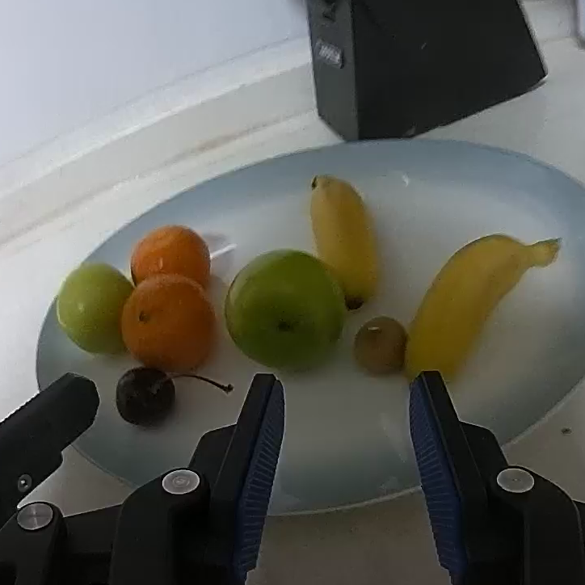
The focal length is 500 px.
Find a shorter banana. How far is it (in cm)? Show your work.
Location: (339, 216)
Endpoints: (316, 246), (374, 235)
Size in the image = √((374 - 316)² + (246 - 235)²) = 59 px
Actual size ≈ 2.9 cm
Depth = focal length · actual size / size in the image = 500 · 2.9 / 59 = 24.6 cm
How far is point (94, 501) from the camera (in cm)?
19.3
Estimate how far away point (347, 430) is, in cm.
19.3
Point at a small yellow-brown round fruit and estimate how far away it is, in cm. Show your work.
Location: (380, 343)
Endpoints: (380, 316), (380, 374)
Size in the image = 374 - 316 = 58 px
Actual size ≈ 2.4 cm
Depth = focal length · actual size / size in the image = 500 · 2.4 / 58 = 20.7 cm
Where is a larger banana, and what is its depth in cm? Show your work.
Location: (488, 267)
Endpoints: (440, 270), (490, 314)
Size in the image = √((490 - 440)² + (314 - 270)²) = 67 px
Actual size ≈ 2.8 cm
Depth = focal length · actual size / size in the image = 500 · 2.8 / 67 = 20.9 cm
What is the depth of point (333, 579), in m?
0.15
